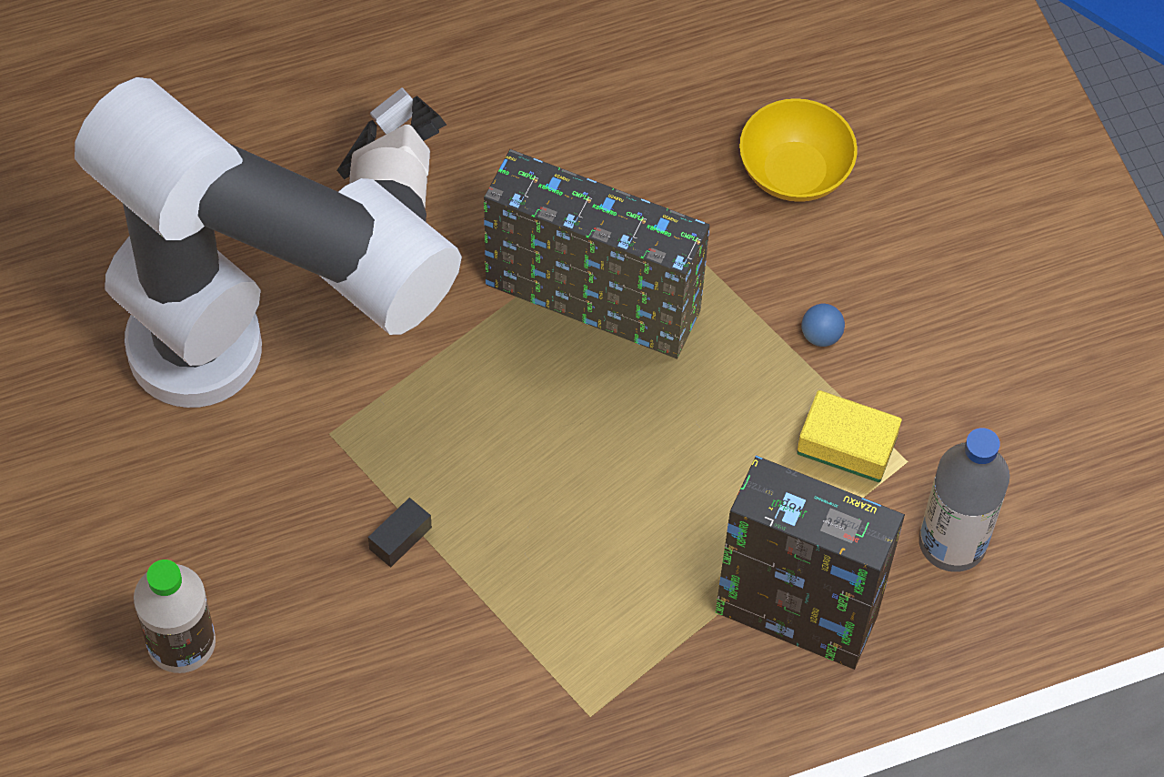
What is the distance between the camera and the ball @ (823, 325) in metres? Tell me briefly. It's 2.79m away.
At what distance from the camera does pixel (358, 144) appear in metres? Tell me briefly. About 2.80m.
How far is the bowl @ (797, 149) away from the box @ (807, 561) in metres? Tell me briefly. The distance is about 0.58m.
